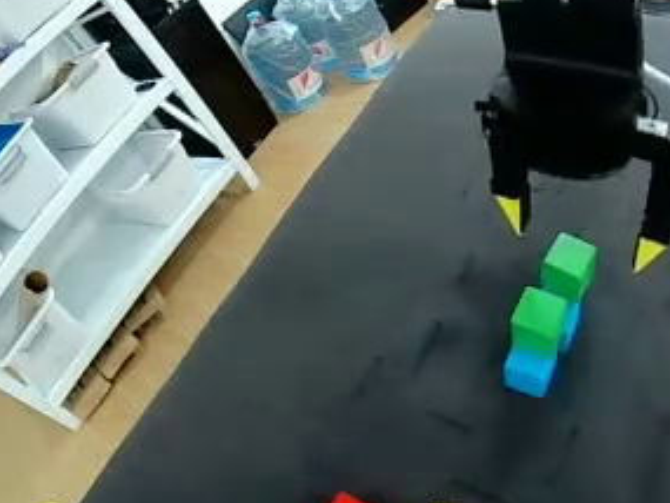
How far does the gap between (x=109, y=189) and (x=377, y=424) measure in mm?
1484

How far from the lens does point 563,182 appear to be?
0.43m

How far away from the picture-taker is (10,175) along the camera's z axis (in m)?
1.13

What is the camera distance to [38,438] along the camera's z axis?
1.40 metres

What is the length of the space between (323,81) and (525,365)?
191.6 centimetres

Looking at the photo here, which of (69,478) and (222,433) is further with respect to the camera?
(69,478)

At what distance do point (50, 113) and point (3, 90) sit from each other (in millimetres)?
357

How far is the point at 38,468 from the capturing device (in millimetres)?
1311

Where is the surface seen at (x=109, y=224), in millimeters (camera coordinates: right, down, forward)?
(-842, -122, 1735)

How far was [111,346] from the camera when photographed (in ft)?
4.86

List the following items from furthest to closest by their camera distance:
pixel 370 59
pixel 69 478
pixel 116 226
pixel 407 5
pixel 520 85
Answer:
pixel 407 5 > pixel 370 59 > pixel 116 226 > pixel 69 478 > pixel 520 85

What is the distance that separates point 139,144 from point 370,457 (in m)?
1.54

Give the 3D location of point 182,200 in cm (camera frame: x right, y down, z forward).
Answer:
(-50.8, -17.9, 161.4)

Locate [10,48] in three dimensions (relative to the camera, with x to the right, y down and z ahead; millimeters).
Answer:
(-854, -616, 1085)

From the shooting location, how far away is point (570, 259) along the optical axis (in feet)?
1.02

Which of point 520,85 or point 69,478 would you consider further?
point 69,478

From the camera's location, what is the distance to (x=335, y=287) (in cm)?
44.4

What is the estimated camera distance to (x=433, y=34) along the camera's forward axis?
69.8 centimetres

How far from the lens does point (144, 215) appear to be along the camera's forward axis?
1.59 m

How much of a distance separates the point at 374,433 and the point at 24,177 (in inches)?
49.17

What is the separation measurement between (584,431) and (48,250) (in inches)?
71.70

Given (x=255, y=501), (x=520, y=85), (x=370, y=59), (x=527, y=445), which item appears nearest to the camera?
(x=520, y=85)

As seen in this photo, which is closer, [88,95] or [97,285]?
[88,95]
